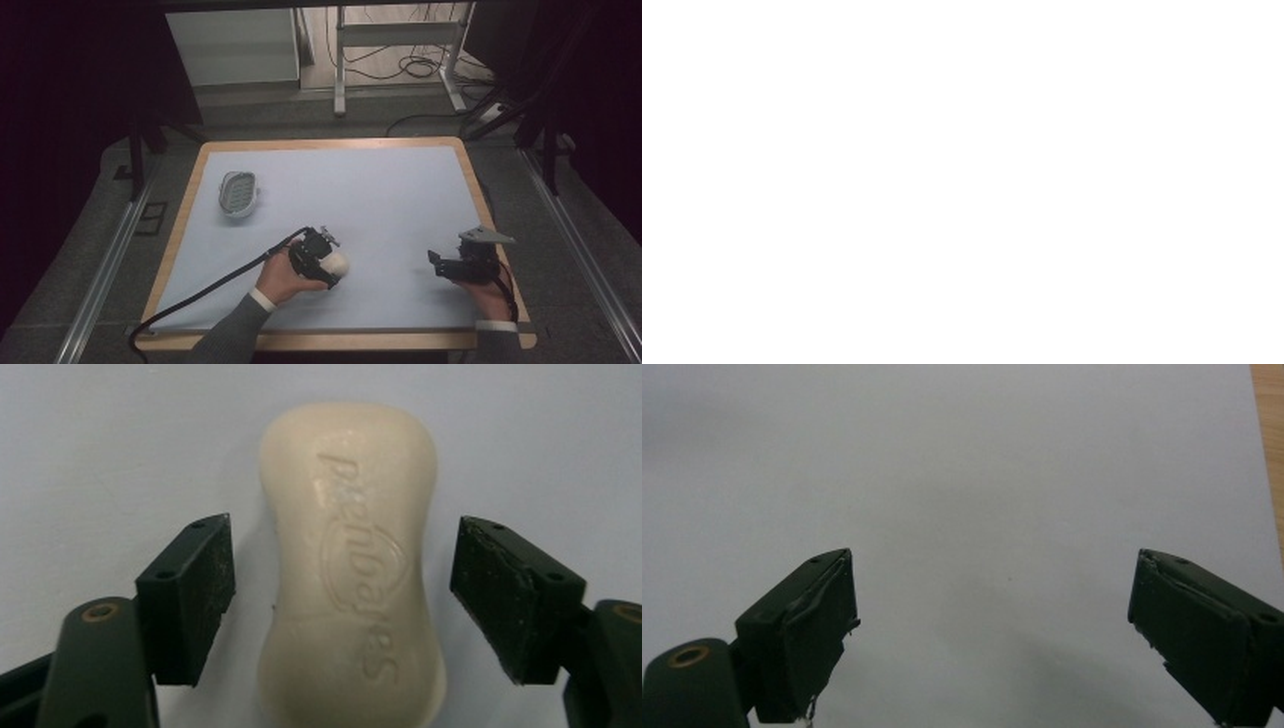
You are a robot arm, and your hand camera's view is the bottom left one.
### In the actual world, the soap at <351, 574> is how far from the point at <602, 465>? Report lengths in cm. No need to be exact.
11 cm

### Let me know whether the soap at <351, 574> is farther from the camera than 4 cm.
yes

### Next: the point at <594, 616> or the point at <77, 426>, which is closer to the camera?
the point at <594, 616>

